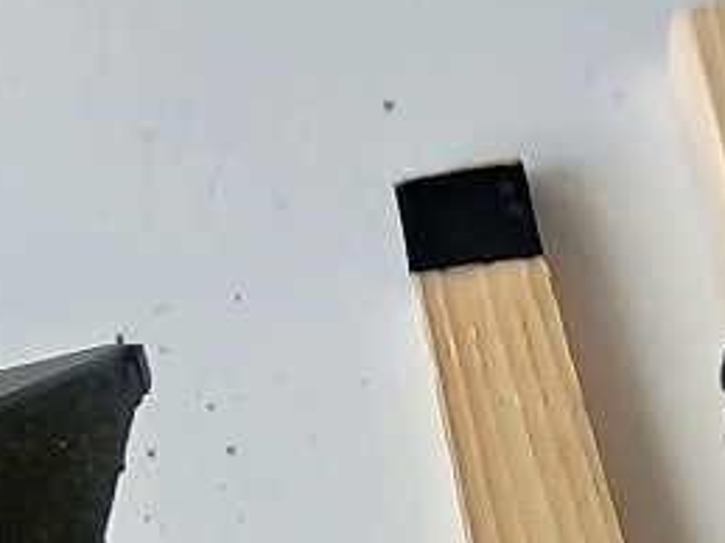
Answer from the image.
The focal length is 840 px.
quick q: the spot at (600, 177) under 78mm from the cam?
nope
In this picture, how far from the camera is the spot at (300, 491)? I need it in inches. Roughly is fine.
6in
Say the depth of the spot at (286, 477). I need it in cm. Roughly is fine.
16cm
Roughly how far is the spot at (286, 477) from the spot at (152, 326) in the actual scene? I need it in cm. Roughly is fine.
4cm
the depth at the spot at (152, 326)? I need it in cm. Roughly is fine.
18cm
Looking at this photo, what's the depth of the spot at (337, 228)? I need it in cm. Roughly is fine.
18cm
